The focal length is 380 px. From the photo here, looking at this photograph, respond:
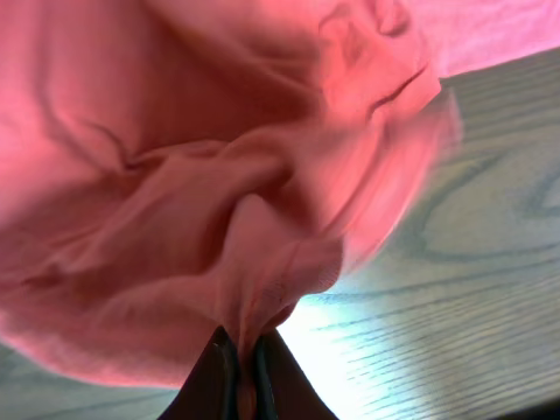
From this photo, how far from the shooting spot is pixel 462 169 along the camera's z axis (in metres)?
0.28

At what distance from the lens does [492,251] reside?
0.29 meters

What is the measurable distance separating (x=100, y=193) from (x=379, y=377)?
0.24 metres

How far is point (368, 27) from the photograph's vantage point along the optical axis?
0.818 ft

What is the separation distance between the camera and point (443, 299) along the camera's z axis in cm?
28.8

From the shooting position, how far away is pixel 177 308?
230 millimetres

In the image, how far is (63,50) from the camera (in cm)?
22.4

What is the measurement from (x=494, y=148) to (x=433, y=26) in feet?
0.32

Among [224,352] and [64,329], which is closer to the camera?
[224,352]

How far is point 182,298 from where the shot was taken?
0.23 metres

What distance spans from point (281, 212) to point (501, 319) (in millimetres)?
189

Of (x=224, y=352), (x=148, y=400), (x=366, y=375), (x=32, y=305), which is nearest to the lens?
(x=224, y=352)

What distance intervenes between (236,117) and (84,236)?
12.3 cm

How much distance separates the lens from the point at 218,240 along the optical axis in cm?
24.0

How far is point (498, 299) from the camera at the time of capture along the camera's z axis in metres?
0.30

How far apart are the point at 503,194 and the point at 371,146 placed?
0.11 m

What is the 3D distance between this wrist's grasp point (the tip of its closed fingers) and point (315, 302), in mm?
181

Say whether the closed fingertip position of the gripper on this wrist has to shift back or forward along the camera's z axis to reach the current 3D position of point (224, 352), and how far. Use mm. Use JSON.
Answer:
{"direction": "back", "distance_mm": 20}

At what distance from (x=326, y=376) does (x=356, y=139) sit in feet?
0.56

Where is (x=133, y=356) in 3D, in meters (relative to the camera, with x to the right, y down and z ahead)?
(-0.090, 0.090, 0.225)

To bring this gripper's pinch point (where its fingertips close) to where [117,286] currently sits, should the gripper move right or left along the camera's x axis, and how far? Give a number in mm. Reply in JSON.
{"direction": "left", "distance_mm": 94}

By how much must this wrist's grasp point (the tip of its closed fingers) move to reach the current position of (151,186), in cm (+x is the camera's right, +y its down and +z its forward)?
(-7.2, -4.9, 13.7)

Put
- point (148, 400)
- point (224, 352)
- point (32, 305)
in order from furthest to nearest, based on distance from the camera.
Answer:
point (148, 400)
point (32, 305)
point (224, 352)

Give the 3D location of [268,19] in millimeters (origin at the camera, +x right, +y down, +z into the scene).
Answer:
(-8, -121, 240)

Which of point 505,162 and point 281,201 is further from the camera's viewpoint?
point 505,162

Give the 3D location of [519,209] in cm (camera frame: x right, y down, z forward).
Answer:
(17.5, 0.0, 29.2)
